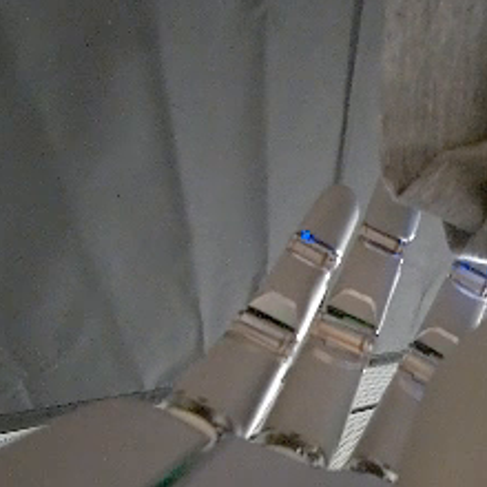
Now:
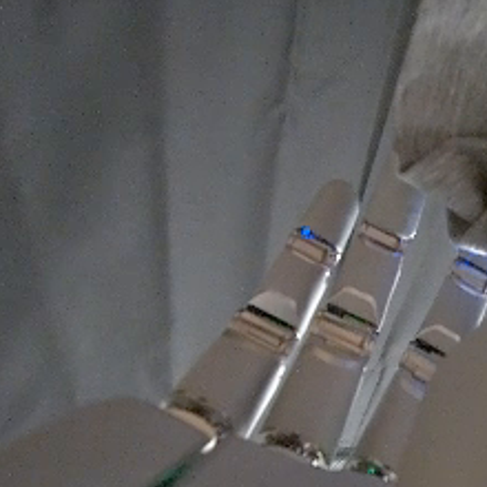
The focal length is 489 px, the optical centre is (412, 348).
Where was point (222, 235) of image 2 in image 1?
[224, 144]
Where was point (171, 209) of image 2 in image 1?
[174, 121]
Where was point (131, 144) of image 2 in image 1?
[130, 58]
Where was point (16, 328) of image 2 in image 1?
[56, 252]
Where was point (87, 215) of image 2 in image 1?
[101, 134]
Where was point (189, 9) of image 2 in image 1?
out of view
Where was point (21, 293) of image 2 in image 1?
[55, 217]
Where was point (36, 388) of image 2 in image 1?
[81, 310]
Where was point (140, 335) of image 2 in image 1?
[164, 251]
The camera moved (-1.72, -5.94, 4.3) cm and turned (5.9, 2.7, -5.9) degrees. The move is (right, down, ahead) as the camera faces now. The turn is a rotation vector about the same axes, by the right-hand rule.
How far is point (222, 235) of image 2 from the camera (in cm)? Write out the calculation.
Same point in image 1: (224, 144)
Lens distortion: small, but non-square pixels can throw off triangulation
Depth by eye ≈ 44.0 cm
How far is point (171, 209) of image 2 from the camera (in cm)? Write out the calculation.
Same point in image 1: (174, 121)
Lens distortion: small, but non-square pixels can throw off triangulation
Depth by eye ≈ 40.9 cm
